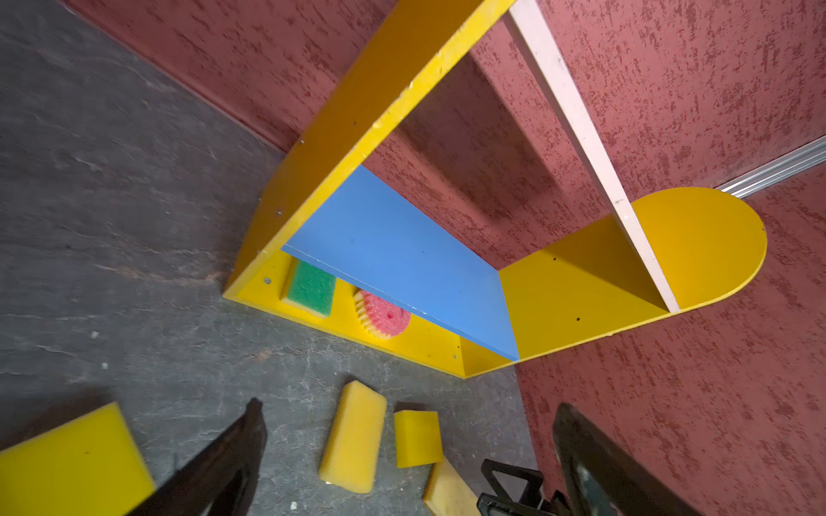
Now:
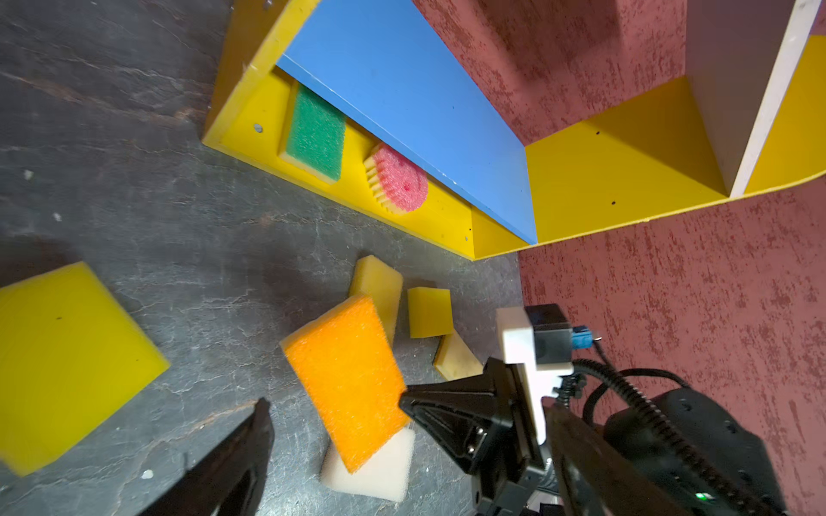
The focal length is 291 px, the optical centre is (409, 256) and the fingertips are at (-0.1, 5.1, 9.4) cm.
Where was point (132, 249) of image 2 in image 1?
[151, 388]
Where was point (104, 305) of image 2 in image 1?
[121, 440]
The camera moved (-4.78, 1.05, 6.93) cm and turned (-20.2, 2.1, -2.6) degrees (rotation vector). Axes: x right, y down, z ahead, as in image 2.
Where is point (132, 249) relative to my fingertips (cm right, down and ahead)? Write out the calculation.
Match in image 1: (151, 388)
Lens distortion: small, but non-square pixels can throw off triangulation
Depth by eye ≈ 22.8 cm
Right of the camera = (x - centre x) · depth / focal length = (132 - 409) · 22.8 / 291 = -21.7 cm
Down from the camera = (y - centre y) · depth / focal length = (249 - 256) · 22.8 / 291 = -0.5 cm
Offset = (right, down, depth) - fingertips = (-21.7, -0.5, 22.8) - (-0.1, 5.1, 9.4) = (-21.6, -5.6, 13.4) cm
Is that point where the fingertips would close? no
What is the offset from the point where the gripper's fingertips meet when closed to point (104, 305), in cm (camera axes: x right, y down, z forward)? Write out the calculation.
Match in image 1: (121, 440)
Lens distortion: small, but non-square pixels can throw off triangulation
Depth by eye ≈ 18.9 cm
Right of the camera ≈ -19.9 cm
Down from the camera ≈ 3.0 cm
Offset = (right, down, depth) - fingertips = (-19.9, 3.0, 18.9) - (-0.1, 5.1, 9.4) = (-19.8, -2.1, 9.5) cm
Is that point where the fingertips would close? no
